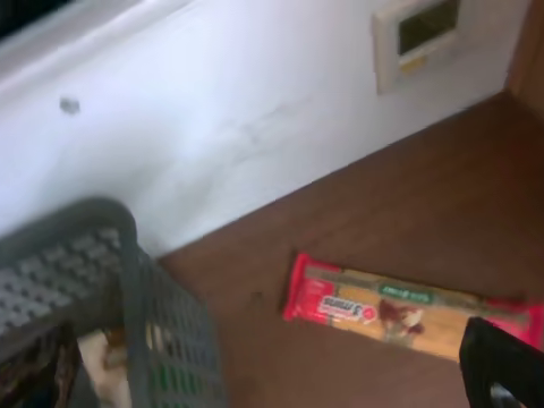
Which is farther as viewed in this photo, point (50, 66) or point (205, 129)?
point (205, 129)

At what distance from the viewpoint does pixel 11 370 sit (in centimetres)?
6.9

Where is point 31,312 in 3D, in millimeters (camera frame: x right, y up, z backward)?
(-319, -144, -484)

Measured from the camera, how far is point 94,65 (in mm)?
361

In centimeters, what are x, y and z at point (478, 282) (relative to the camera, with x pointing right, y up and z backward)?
(28.0, -10.6, -49.4)

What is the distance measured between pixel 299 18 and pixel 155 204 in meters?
0.327

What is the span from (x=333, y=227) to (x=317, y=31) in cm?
30.0

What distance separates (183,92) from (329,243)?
317 mm

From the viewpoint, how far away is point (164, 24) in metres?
0.353

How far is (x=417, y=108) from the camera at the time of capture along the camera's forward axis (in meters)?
0.581

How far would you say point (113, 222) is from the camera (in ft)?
1.215

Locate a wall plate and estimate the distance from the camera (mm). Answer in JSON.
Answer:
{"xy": [422, 33], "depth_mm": 453}

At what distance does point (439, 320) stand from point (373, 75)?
330 millimetres

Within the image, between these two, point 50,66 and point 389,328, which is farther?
point 389,328

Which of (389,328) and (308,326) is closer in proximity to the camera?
(389,328)

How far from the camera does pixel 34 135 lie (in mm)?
397

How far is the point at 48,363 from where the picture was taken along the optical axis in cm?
7.9

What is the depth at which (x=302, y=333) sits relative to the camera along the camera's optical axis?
0.532m
